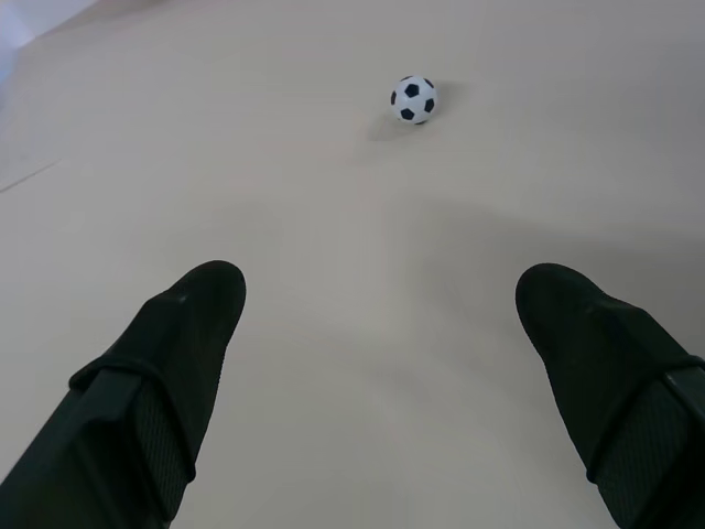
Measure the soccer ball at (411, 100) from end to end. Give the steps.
Actual size: about 2.4 cm
Opposite edges: (391, 100), (436, 100)
Apparent size = 436 - 391 = 45 px
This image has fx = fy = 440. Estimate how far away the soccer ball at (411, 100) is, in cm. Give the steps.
Distance from the camera = focal length * actual size / apparent size = 440 * 2.4 / 45 = 23.5 cm
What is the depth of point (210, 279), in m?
0.091
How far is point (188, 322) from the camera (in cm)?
7.4
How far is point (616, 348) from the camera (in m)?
0.069
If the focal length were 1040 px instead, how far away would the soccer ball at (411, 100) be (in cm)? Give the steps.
Distance from the camera = focal length * actual size / apparent size = 1040 * 2.4 / 45 = 55.5 cm
